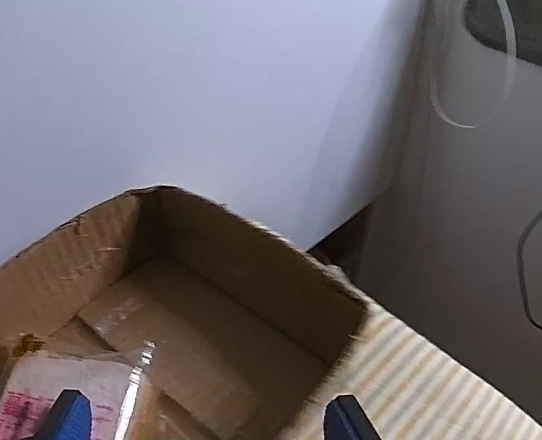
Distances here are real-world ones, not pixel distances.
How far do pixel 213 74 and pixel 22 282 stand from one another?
17.8 centimetres

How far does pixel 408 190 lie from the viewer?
0.59 m

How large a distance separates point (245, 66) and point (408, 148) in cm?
32.8

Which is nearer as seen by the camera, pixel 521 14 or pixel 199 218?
pixel 199 218

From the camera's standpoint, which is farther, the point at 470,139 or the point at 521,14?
the point at 470,139

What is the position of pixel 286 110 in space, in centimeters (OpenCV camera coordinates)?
(1.5, -9.0, 36.0)

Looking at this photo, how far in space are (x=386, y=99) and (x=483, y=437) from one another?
369 mm

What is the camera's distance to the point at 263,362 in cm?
24.2

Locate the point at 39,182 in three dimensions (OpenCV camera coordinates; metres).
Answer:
(-0.124, -0.024, 0.218)

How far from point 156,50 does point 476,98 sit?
0.37m

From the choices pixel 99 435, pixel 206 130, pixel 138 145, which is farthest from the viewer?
pixel 206 130

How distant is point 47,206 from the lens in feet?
0.75

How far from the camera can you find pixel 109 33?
0.694 feet

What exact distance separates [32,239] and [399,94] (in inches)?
16.73

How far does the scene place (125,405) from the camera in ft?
0.57

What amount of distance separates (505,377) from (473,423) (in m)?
0.39

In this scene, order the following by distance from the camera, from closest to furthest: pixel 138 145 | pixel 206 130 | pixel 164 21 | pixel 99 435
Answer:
pixel 99 435 → pixel 164 21 → pixel 138 145 → pixel 206 130

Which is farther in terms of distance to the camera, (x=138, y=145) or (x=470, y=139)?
(x=470, y=139)

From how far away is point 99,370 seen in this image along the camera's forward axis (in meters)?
0.18

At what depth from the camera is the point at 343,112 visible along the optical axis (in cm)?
42.6

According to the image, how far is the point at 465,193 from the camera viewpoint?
0.51m

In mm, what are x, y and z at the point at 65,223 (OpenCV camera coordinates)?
(-120, -1, 242)

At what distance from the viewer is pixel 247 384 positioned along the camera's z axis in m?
0.23
